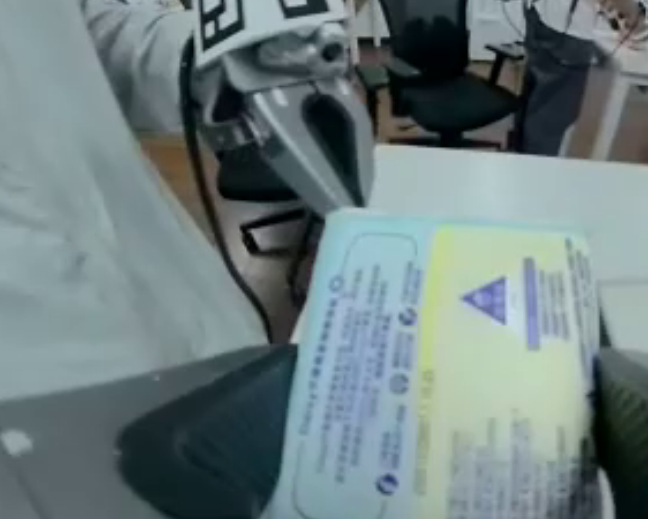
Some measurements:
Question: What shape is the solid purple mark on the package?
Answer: The solid purple mark is a triangle.

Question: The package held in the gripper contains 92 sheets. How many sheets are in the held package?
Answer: The held package contains 92 sheets.

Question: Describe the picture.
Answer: A gripper holds a light blue and yellow package with printed text, while another gripper reaches toward it near a white table, with black office chairs behind.

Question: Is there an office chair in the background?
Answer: Yes, there is a black office chair in the background.

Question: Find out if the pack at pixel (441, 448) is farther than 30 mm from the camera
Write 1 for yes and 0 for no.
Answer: 1

